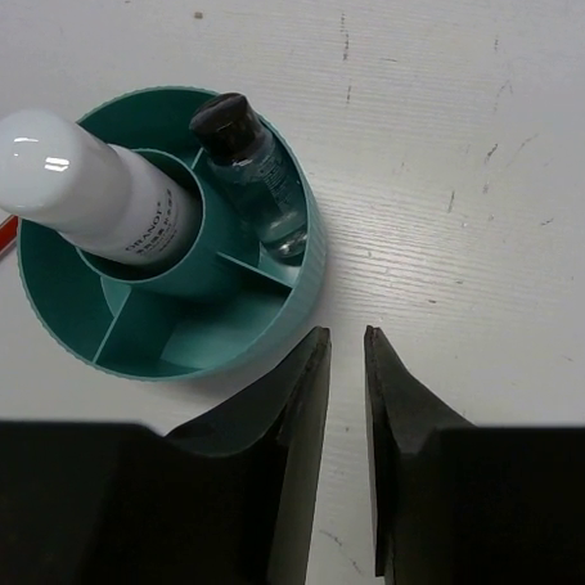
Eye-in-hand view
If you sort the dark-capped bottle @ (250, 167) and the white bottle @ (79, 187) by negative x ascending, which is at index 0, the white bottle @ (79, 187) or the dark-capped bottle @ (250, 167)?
the dark-capped bottle

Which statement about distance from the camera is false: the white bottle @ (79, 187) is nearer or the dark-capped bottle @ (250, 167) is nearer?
the dark-capped bottle is nearer

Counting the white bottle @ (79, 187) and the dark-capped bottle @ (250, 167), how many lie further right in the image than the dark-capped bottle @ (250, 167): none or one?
none

